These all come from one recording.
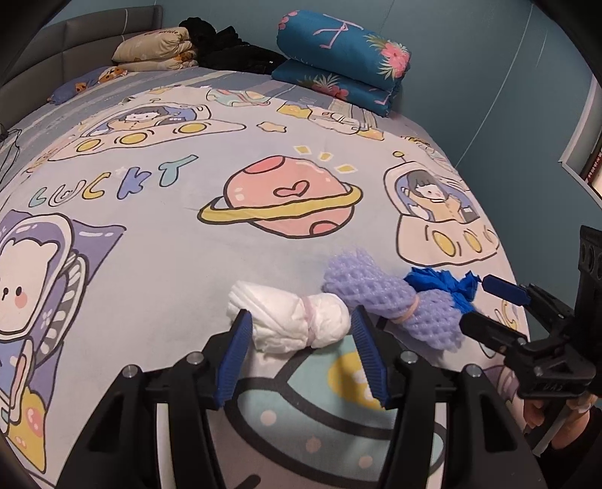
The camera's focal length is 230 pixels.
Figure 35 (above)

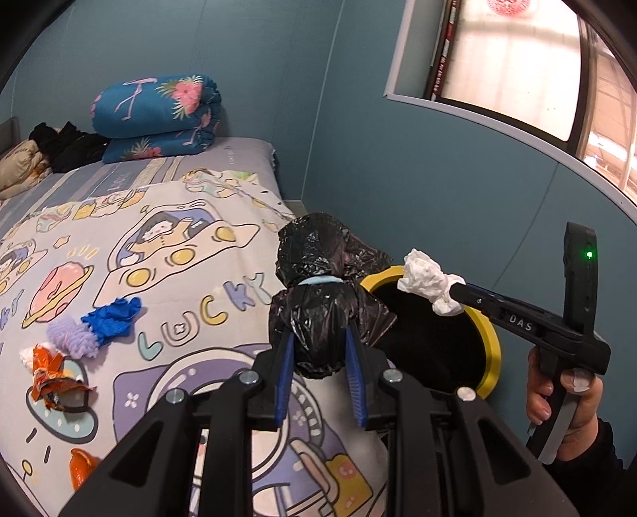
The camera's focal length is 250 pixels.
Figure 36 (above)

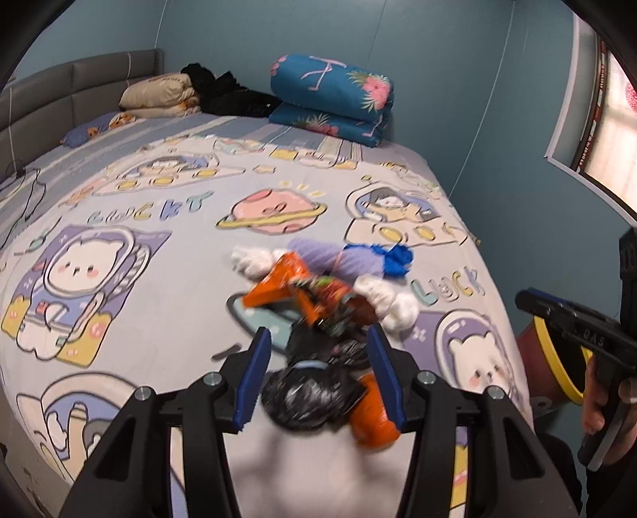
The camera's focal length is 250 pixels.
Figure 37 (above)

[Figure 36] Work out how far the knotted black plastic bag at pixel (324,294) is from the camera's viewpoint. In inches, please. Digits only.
5.0
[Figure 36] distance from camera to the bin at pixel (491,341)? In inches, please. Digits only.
12.9
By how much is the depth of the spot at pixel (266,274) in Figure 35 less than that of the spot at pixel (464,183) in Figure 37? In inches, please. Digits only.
48.4
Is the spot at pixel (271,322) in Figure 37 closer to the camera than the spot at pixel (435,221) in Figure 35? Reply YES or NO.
YES
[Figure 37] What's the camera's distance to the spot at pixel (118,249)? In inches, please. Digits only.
10.6
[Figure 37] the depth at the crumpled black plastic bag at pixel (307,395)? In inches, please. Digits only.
6.2
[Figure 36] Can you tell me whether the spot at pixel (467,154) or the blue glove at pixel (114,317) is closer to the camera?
blue glove at pixel (114,317)
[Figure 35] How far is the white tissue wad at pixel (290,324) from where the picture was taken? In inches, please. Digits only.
5.2
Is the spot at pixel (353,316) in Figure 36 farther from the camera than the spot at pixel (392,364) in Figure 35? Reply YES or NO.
YES
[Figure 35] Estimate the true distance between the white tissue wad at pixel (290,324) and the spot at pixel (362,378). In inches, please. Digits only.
2.7
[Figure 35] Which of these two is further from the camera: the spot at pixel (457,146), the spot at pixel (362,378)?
spot at pixel (457,146)
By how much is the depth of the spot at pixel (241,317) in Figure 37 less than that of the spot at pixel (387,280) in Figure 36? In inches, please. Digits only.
6.3
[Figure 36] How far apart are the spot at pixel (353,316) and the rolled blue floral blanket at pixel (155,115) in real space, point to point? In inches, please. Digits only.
46.5
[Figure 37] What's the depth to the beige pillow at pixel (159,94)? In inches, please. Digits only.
40.4
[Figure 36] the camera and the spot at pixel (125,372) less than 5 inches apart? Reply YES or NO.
NO
